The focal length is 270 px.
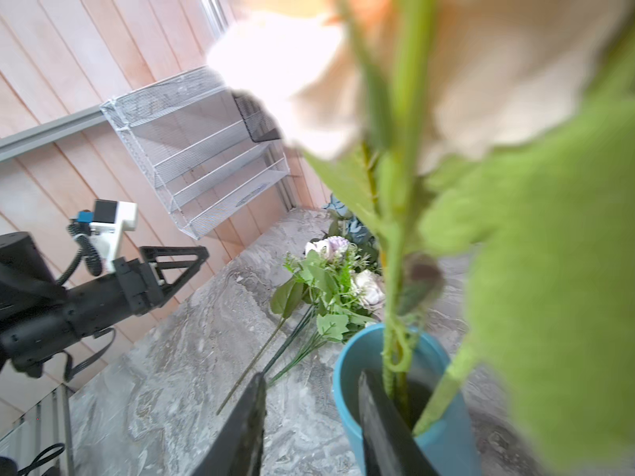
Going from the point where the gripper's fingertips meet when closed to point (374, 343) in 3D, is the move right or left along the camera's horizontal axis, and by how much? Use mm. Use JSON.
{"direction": "right", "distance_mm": 43}

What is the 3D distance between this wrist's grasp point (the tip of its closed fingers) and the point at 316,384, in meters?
0.340

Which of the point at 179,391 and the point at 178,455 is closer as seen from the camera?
the point at 178,455

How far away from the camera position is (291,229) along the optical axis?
79.1 cm

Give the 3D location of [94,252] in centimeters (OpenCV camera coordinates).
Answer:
(-26.8, 1.6, 31.1)

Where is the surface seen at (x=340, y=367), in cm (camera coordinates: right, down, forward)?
(1.4, 7.8, 17.1)

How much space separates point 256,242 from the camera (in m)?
0.799

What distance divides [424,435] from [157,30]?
2.767ft

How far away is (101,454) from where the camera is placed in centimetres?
42.1

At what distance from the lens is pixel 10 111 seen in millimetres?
470

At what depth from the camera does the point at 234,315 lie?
57.4 cm

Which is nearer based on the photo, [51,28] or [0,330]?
[0,330]

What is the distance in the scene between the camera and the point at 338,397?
158 mm

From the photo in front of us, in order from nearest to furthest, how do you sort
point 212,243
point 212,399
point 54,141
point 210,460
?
point 210,460
point 212,399
point 54,141
point 212,243

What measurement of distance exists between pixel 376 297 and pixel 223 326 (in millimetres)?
364

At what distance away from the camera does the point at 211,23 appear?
0.672 metres

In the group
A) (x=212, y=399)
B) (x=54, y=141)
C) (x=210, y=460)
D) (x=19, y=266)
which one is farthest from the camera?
(x=54, y=141)

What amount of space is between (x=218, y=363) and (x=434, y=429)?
1.468 feet

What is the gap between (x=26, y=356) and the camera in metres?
0.260

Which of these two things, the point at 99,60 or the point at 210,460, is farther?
the point at 99,60

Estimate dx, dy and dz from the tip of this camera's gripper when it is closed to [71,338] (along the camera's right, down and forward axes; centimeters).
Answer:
(-26.3, 5.3, 18.6)

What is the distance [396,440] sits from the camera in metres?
0.064

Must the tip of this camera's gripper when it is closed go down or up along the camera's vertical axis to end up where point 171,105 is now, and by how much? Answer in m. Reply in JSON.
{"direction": "up", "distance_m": 0.316}

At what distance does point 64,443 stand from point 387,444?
67.1 centimetres

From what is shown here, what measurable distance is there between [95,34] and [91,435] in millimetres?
730

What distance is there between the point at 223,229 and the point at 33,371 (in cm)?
55.0

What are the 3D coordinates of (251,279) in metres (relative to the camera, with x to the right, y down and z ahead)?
(-0.168, 0.097, 0.659)
